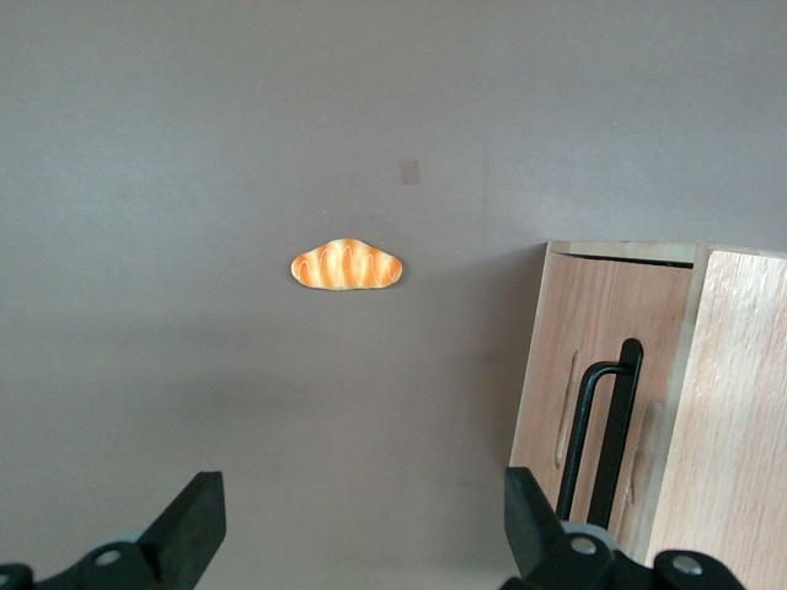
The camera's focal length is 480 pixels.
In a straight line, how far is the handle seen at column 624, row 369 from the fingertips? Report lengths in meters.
0.26
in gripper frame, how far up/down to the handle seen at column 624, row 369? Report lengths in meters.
0.03 down
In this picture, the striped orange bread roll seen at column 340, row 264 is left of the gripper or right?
left
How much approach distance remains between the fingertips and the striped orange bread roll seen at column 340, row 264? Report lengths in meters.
0.42
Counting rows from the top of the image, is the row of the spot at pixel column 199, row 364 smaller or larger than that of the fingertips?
smaller
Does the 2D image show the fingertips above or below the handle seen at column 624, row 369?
below
